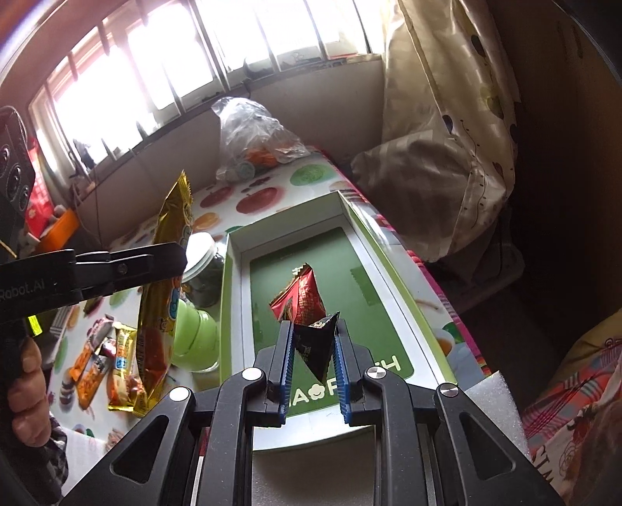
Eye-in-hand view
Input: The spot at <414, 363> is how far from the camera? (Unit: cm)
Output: 15.1 cm
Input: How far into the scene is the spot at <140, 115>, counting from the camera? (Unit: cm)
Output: 46.6 cm
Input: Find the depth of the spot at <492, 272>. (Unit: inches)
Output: 19.5 in
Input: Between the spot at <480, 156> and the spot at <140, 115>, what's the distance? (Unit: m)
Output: 0.885 m
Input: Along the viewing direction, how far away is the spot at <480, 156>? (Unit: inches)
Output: 14.5 in
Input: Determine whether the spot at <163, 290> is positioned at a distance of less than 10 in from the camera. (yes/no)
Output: yes
